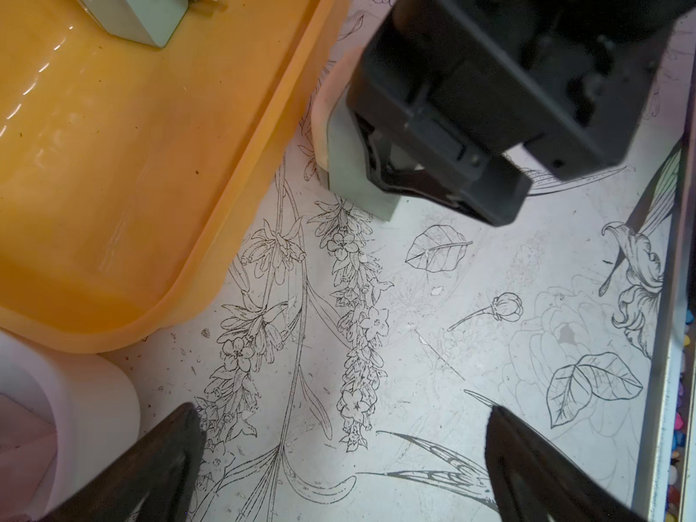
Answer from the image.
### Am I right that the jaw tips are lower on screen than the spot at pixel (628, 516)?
no

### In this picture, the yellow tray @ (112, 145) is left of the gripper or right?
left

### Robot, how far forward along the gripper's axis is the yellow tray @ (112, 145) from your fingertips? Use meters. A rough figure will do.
0.17 meters

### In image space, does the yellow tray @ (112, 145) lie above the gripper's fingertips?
yes

